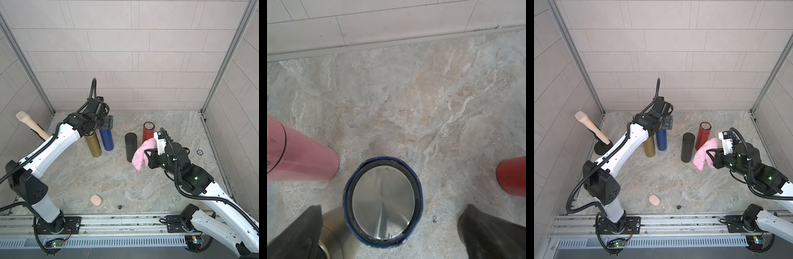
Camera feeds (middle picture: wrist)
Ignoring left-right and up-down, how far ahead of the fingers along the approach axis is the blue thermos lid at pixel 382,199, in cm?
Roughly 2.9 centimeters ahead of the tips.
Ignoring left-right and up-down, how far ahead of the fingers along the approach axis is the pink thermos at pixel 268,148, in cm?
Roughly 6.6 centimeters ahead of the tips.
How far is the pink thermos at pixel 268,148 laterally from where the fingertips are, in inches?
For the pink thermos at pixel 268,148: 4.4 inches left.
